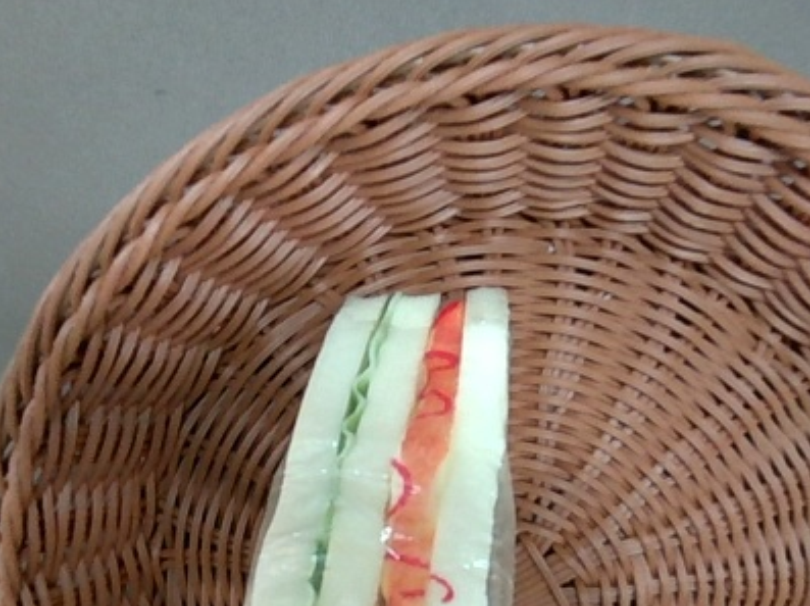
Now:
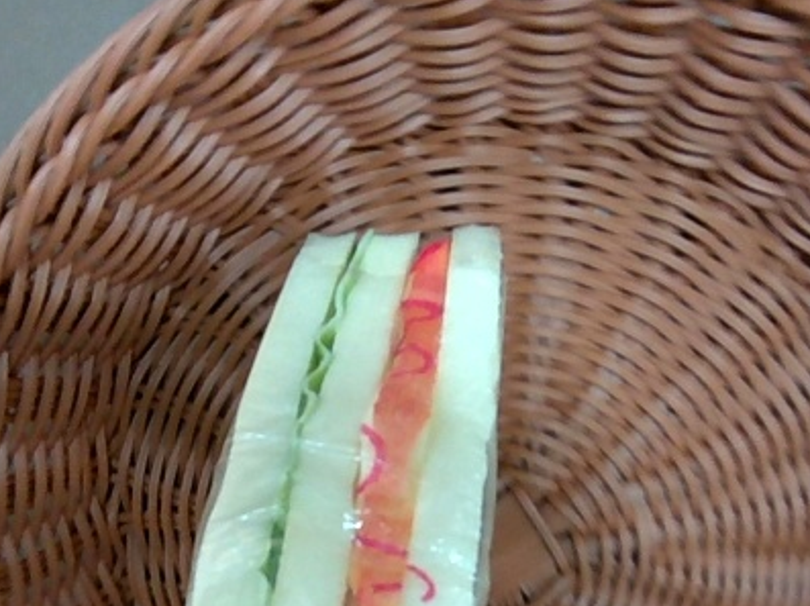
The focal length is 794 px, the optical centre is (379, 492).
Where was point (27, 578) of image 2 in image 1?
[78, 605]
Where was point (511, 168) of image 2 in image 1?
[528, 256]
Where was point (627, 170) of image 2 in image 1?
[631, 261]
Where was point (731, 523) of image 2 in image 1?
[722, 578]
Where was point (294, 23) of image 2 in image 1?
[346, 134]
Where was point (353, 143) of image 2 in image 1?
[391, 230]
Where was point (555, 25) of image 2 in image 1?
[570, 141]
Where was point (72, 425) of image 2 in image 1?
[127, 468]
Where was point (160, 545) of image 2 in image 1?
[197, 580]
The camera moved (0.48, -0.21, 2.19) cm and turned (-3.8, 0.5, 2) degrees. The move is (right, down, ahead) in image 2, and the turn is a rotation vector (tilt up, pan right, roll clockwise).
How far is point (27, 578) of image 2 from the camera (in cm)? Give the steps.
Match in image 1: (78, 605)
Lens distortion: small
Without the rotation = (78, 605) rotated by (3.8, -0.5, -2) degrees = (76, 562)
Disparity in x = 76 - 27 = 49 px
Pixels from centre = 76 - 379 = -303 px
Depth = (focal length * move right - pixels from centre * move ahead) / disparity = (794 * 0.48 - (-303) * 2.19) / 49 = (381.12 - (-663.57)) / 49 = 1044.69 / 49 = 21.3 cm
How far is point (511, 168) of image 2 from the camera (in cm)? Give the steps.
Match in image 1: (528, 256)
Lens distortion: small
Without the rotation = (528, 256) rotated by (3.8, -0.5, -2) degrees = (515, 193)
Disparity in y = 193 - 168 = 25 px
Pixels from centre = 193 - 492 = -299 px
Depth = (focal length * move down - pixels from centre * move ahead) / disparity = (794 * (-0.21) - (-299) * 2.19) / 25 = (-166.74 - (-654.81)) / 25 = 488.07 / 25 = 19.5 cm
